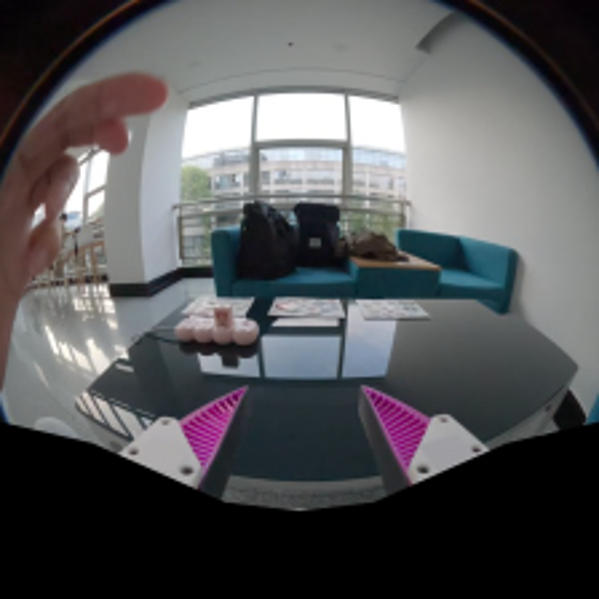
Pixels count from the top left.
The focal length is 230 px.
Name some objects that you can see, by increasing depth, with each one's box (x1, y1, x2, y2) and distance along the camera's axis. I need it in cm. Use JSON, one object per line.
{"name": "wooden side table", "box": [348, 251, 441, 300], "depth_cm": 106.1}
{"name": "black backpack", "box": [238, 201, 297, 281], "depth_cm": 108.3}
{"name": "teal sofa", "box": [211, 227, 356, 297], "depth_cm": 109.9}
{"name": "brown bag", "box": [348, 230, 409, 262], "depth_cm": 114.8}
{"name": "teal sofa", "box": [396, 230, 519, 313], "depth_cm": 141.8}
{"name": "black backpack", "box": [294, 203, 340, 267], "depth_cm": 143.7}

